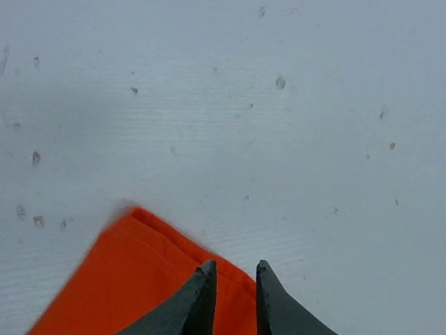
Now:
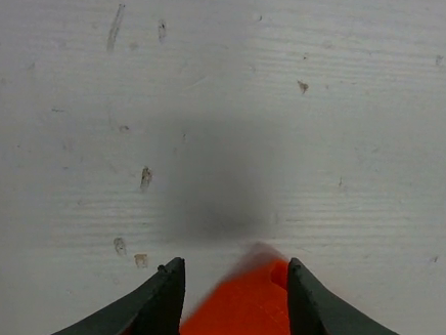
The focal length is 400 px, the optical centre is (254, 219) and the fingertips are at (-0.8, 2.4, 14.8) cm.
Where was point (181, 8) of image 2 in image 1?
[48, 47]
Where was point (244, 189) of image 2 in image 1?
[108, 160]
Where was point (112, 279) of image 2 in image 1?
[17, 239]
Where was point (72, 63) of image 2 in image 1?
out of view
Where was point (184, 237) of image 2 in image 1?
[69, 200]
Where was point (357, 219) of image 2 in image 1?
[188, 175]
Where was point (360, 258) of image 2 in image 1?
[196, 202]
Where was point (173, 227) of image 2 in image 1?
[60, 194]
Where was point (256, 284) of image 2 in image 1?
[127, 227]
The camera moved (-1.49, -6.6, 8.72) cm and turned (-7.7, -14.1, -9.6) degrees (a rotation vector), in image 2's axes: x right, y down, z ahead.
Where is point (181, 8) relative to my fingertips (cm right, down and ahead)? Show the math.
Match in image 1: (48, 47)
Lens distortion: small
Corrected for the turn = (48, 47) rotated by (7.7, 14.1, 9.6) degrees = (185, -27)
Shift in y = -27 − 8 = -35 px
Pixels from centre = -27 − 219 = -246 px
Depth = (focal length × move down − pixels from centre × move ahead) / shift = (400 × (-6.6) − (-246) × 8.72) / (-35) = (-2640 − (-2145.12)) / (-35) = -494.88 / (-35) = 14.1 cm
Right of the camera = (x − centre x) × depth / focal length = (181 − 254) × 14.1 / 400 = -2.6 cm
Down from the camera = (y − centre y) × depth / focal length = (8 − 219) × 14.1 / 400 = -7.4 cm
From the fingertips = (right, down, depth) − fingertips = (-2.6, -7.4, 14.1) − (-0.8, 2.4, 14.8) = (-1.8, -9.8, -0.7) cm
Would the fingertips close on that exact spot? no
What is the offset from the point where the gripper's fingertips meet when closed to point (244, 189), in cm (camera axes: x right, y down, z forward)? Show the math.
Match in image 1: (108, 160)
Lens distortion: small
Corrected for the turn = (108, 160) rotated by (7.7, 14.1, 9.6) degrees = (225, 93)
Shift in y = 93 − 189 = -96 px
Pixels from centre = 93 − 219 = -126 px
Depth = (focal length × move down − pixels from centre × move ahead) / shift = (400 × (-6.6) − (-126) × 8.72) / (-96) = (-2640 − (-1098.72)) / (-96) = -1541.28 / (-96) = 16.1 cm
Right of the camera = (x − centre x) × depth / focal length = (244 − 254) × 16.1 / 400 = -0.4 cm
Down from the camera = (y − centre y) × depth / focal length = (189 − 219) × 16.1 / 400 = -1.2 cm
From the fingertips = (right, down, depth) − fingertips = (-0.4, -1.2, 16.1) − (-0.8, 2.4, 14.8) = (0.4, -3.6, 1.3) cm
Would the fingertips close on that exact spot? no
